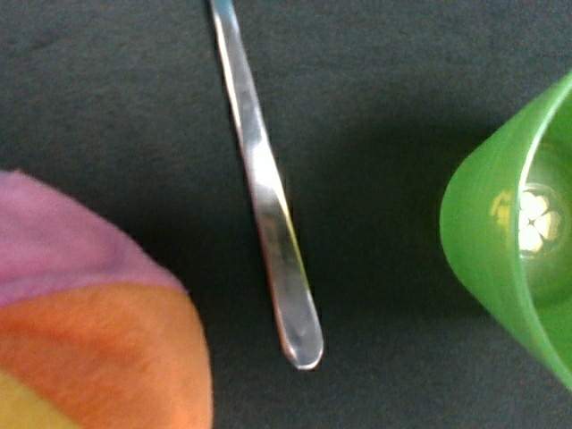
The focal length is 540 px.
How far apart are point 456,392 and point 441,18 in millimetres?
119

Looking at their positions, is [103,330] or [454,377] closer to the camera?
[103,330]

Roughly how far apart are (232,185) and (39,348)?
3.58 inches

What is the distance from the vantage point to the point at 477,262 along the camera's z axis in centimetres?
12.3

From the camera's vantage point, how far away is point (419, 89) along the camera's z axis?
17.4 centimetres

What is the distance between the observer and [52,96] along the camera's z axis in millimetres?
176

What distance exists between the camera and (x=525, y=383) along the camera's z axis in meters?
0.173

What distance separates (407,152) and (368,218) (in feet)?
0.081

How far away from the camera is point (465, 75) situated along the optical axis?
17.4cm

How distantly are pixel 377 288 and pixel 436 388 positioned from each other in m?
0.037

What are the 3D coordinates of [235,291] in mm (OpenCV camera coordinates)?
(-17, 25, 175)

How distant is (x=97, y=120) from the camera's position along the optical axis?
0.176m

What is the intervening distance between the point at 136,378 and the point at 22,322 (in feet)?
0.075

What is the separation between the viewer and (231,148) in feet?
0.575

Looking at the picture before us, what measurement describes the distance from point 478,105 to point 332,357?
0.093 metres

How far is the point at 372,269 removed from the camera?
17.4cm

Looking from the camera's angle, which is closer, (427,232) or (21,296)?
(21,296)

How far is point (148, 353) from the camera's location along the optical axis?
0.109 m

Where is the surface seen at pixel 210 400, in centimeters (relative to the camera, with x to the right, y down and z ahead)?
(-1.8, 4.4, 12.9)

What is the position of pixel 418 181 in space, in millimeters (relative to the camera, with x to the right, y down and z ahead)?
(42, -11, 174)
